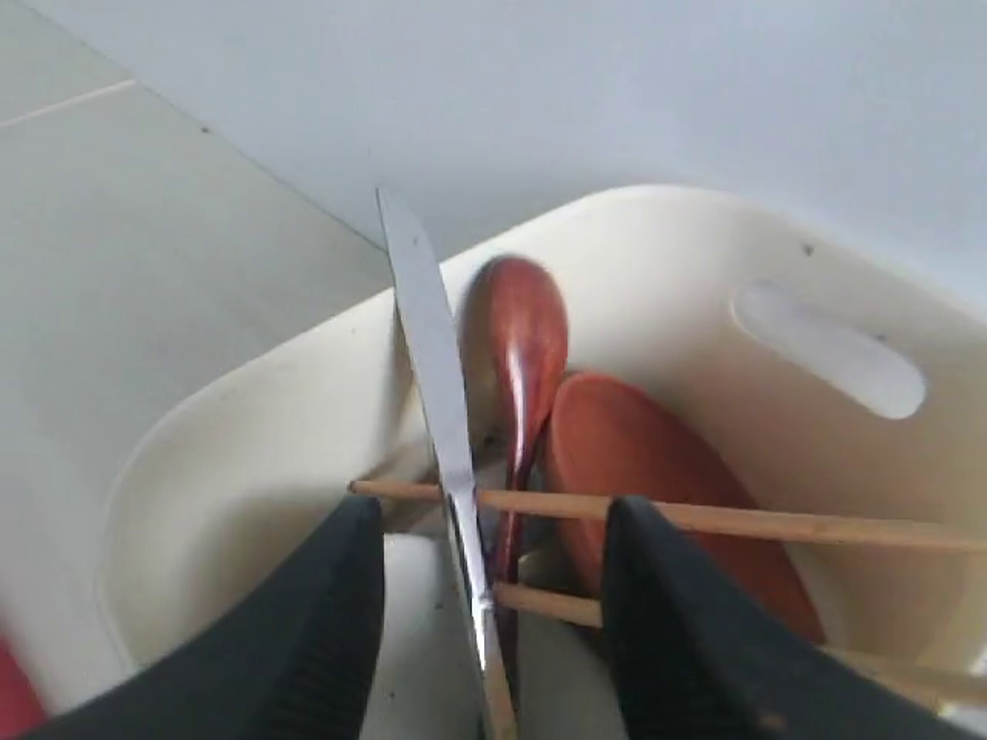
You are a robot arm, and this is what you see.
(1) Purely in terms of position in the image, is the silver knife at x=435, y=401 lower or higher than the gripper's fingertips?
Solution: higher
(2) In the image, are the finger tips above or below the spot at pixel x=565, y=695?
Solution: above
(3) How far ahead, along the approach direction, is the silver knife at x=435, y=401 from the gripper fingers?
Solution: approx. 114 mm
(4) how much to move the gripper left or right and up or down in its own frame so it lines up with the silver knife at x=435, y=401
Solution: left 17 mm / down 27 mm
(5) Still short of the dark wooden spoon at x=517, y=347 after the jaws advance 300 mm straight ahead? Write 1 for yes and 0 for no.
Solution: 0
